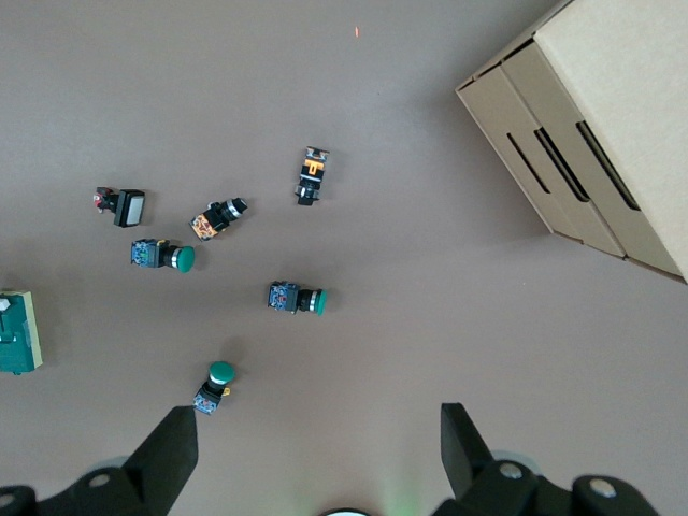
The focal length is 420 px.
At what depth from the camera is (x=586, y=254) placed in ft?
1.94

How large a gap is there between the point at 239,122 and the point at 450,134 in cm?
28.5

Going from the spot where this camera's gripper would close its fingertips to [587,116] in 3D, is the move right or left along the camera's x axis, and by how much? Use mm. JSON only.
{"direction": "right", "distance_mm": 194}

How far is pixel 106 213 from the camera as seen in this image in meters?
0.59

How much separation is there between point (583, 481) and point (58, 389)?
2.546 feet

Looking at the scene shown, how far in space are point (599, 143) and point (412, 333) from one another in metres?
0.38

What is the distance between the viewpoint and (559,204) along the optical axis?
19.13 inches

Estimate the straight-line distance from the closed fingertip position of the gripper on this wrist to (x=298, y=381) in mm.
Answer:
504

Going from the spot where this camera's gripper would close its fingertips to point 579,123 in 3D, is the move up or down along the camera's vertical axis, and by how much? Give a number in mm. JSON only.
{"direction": "up", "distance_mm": 167}

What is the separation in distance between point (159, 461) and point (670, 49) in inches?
15.69

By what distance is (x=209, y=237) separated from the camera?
570 mm

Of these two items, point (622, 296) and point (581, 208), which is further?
point (622, 296)

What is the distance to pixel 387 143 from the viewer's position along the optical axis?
561 mm

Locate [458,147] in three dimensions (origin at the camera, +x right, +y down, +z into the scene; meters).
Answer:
(0.151, -0.151, 0.561)

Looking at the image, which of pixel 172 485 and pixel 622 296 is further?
pixel 622 296

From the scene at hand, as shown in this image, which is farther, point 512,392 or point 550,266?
point 512,392

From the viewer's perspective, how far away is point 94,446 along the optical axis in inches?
26.81

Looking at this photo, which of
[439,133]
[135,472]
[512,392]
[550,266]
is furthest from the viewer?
[512,392]

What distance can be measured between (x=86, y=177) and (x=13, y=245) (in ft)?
0.51

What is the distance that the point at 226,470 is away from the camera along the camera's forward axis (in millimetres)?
687

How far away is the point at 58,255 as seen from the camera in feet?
1.99

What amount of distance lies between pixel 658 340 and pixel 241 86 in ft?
2.32

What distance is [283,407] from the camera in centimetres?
65.8

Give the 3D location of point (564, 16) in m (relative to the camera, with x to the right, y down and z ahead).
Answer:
(0.157, -0.175, 0.296)

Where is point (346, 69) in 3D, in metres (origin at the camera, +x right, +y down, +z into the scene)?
(0.000, -0.248, 0.540)

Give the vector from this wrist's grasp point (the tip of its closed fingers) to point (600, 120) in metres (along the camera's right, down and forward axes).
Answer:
(0.202, -0.165, 0.147)

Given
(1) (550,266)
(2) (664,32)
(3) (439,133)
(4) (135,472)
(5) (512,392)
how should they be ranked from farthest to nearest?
(5) (512,392)
(1) (550,266)
(3) (439,133)
(2) (664,32)
(4) (135,472)
